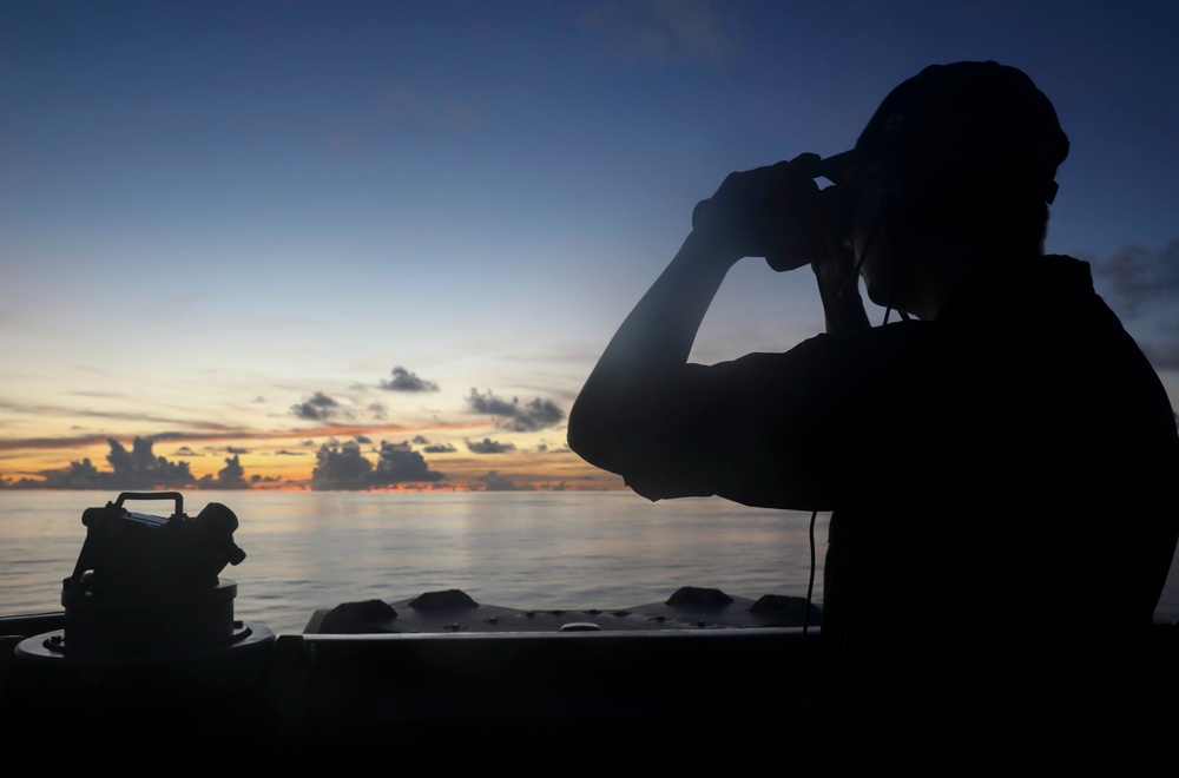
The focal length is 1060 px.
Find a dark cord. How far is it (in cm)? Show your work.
Pixel: (811, 575)
Endpoints: (805, 633), (815, 511)
Size in the image = sqrt((815 - 805)^2 + (633 - 511)^2) = 122 px
Real size: about 12.0 cm
Depth = focal length * real size / size in the image = 1060 * 12.0 / 122 = 104.3 cm
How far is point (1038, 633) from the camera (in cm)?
84.4
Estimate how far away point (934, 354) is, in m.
0.848
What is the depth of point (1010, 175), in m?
0.975
